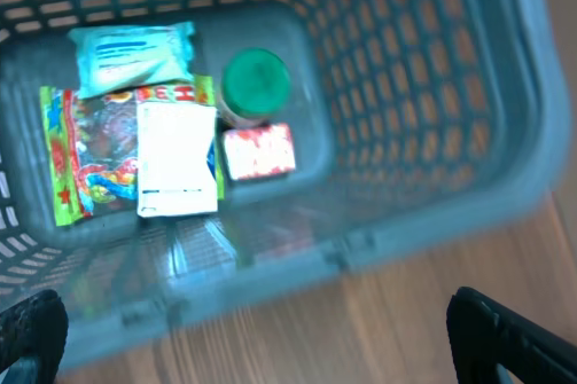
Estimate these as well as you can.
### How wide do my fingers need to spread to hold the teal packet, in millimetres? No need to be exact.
62 millimeters.

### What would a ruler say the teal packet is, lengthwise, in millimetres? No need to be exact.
116 millimeters.

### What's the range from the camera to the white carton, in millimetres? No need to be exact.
373 millimeters.

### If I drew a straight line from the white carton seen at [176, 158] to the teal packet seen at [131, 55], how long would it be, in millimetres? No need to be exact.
116 millimeters.

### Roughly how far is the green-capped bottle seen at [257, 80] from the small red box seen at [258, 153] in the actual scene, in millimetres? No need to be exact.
84 millimeters.

